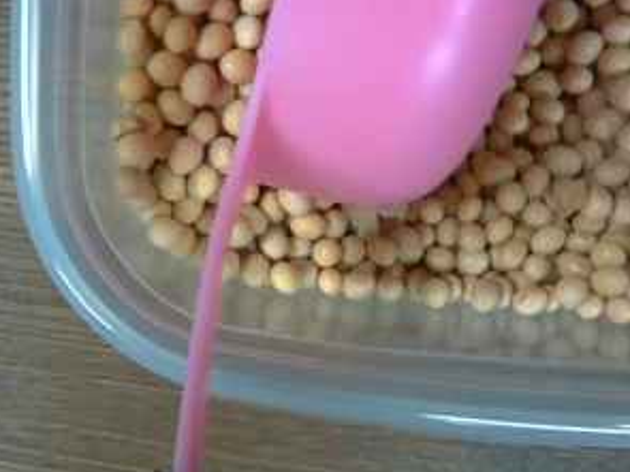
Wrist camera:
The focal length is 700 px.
* **the point at (218, 344)/the point at (385, 236) farther from lens:** The point at (385, 236).
* **the point at (250, 137) camera distance:** 107 millimetres.
* **range to the point at (278, 372):** 113 millimetres.
* **the point at (293, 400) range from camera:** 115 millimetres.
* **farthest of the point at (528, 374) and the point at (464, 285):** The point at (464, 285).
* **Euclidean distance the point at (293, 400) to the point at (250, 137):** 43 millimetres.
